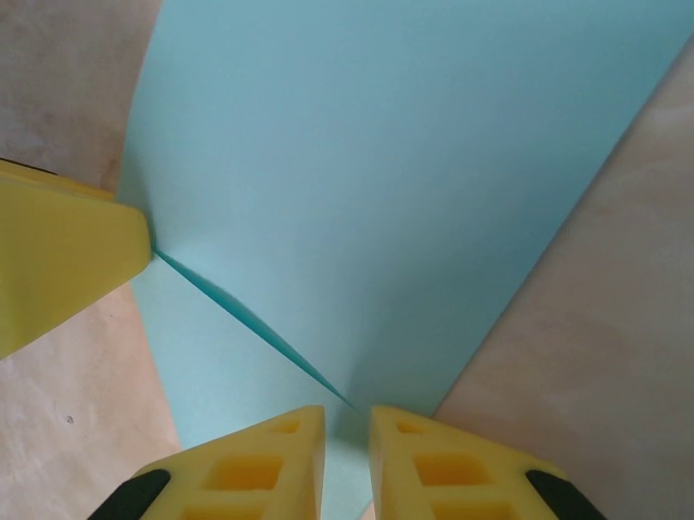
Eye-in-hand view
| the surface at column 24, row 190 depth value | 76 millimeters. |
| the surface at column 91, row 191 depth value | 125 millimeters. |
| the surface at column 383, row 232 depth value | 89 millimeters. |
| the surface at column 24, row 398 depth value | 174 millimeters. |
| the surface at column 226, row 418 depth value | 118 millimeters. |
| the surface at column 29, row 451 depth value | 177 millimeters. |
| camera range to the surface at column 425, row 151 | 83 millimeters. |
